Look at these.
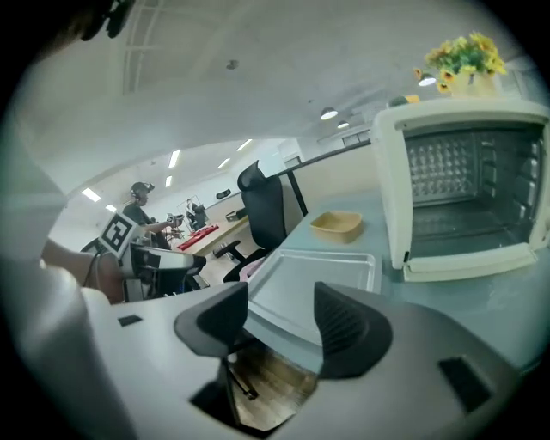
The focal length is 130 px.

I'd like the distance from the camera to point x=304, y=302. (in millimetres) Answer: 239
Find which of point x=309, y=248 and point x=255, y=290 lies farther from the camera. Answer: point x=309, y=248
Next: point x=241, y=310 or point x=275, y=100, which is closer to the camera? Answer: point x=241, y=310
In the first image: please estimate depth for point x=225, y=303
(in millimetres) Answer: 72
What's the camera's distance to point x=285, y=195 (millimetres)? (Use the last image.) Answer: 989
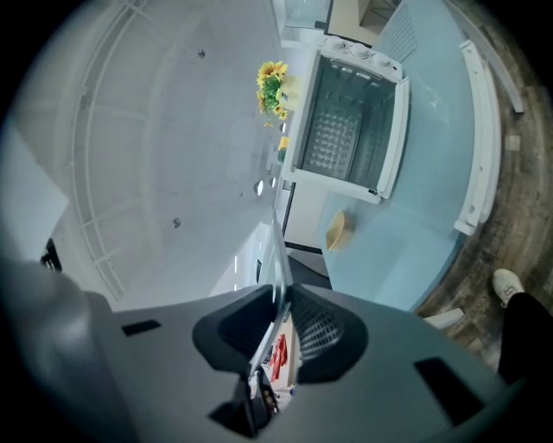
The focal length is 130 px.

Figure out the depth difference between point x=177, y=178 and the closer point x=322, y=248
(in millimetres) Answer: 1626
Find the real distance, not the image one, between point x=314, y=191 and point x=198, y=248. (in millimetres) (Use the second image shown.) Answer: 3237
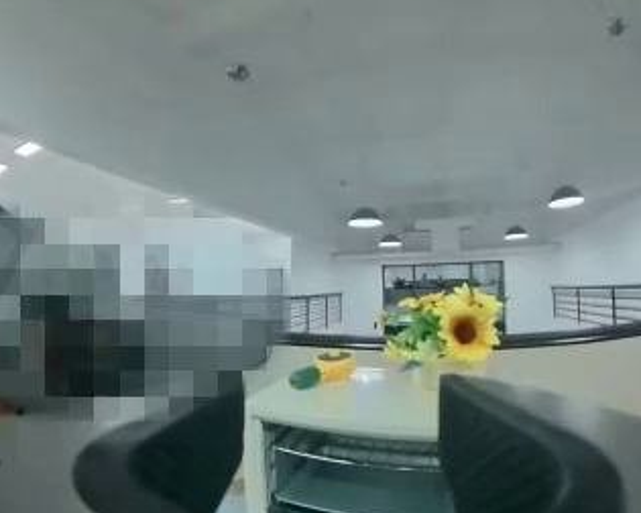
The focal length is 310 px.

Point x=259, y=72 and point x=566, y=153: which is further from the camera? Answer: point x=566, y=153
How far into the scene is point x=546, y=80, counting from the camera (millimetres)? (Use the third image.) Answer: 2607
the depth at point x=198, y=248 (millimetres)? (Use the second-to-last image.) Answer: 2919
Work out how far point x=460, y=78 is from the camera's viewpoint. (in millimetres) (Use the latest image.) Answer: 2868
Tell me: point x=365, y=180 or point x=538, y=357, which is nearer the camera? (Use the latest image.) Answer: point x=538, y=357
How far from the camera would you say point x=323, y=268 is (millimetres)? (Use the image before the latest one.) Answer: 1068
